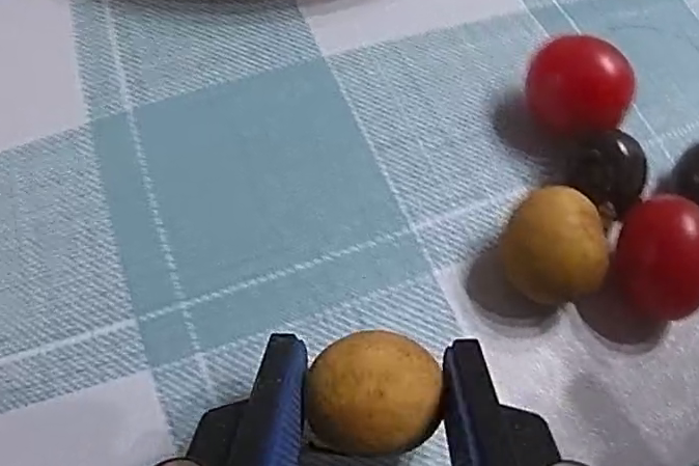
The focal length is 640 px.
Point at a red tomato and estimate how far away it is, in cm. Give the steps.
Position in the image: (578, 85)
Endpoints: (580, 35), (580, 133)
Span in pixels = 133 - 35 = 98 px
Physical span ≈ 2.9 cm
Depth = focal length * physical span / span in pixels = 640 * 2.9 / 98 = 18.9 cm
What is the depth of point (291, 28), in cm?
21.1
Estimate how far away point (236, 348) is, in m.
0.154
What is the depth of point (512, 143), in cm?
19.8
